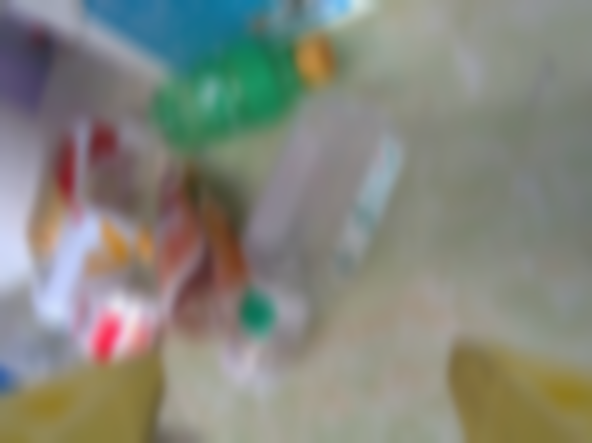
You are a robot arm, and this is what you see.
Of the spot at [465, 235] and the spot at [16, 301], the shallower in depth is the spot at [465, 235].
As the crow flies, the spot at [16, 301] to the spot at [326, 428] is 19.6 in.
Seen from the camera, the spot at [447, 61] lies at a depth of 8.6 in.
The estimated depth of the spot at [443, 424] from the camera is 6.8 in.
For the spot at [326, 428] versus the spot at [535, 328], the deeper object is the spot at [326, 428].
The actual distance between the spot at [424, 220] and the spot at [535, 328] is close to 2.9 in.
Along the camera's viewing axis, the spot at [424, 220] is 8.0 in out.
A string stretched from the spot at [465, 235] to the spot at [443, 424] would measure 3.7 in.
